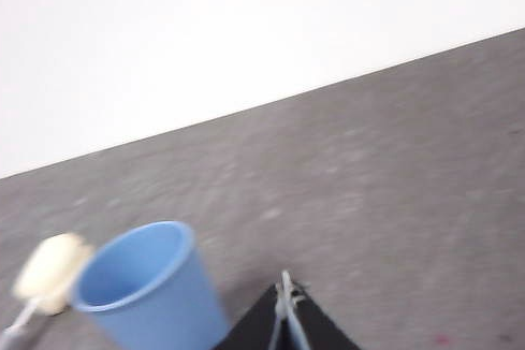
Suppose the cup gets bumped leftward in the photo. Does that move it toward the centre?
no
Dragging the cup to the right in the image: toward the centre or away from the centre?
toward the centre
